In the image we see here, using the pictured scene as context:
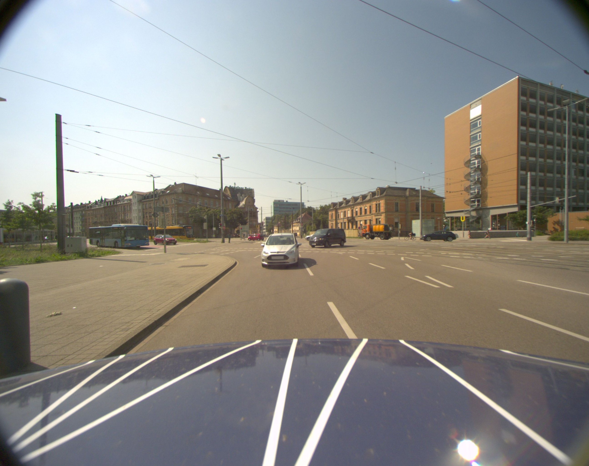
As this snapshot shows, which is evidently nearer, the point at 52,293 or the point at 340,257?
the point at 52,293

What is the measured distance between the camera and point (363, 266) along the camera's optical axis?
9.64 meters

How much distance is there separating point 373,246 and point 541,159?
66.4m

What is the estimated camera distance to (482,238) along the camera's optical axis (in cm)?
3970

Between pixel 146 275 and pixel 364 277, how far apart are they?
8.93 meters

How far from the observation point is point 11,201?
2873cm

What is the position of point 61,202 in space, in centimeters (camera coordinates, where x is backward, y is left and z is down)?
(-1493, 1690, -237)

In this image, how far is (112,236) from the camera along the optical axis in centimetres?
2684

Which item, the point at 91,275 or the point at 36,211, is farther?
the point at 36,211

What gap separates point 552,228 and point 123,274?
77.1 m

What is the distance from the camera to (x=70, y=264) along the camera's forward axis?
11.9 m

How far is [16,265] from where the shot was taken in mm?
10474

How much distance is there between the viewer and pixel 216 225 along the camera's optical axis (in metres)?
72.2

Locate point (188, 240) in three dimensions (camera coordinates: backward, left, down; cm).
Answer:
(-3904, 2023, 93)

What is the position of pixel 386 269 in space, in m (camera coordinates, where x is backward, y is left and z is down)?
(-8.83, -3.86, 1.45)

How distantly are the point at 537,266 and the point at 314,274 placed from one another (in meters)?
10.5

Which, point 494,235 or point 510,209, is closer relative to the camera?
point 494,235

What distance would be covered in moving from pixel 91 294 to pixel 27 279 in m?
4.79

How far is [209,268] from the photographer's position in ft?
33.1

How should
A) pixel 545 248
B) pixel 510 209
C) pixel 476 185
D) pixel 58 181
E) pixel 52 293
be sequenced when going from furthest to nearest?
pixel 476 185 > pixel 510 209 > pixel 545 248 > pixel 58 181 > pixel 52 293

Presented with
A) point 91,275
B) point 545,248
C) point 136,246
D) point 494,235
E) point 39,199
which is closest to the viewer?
point 91,275

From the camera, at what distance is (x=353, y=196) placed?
71609 millimetres

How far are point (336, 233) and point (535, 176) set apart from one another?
215 ft
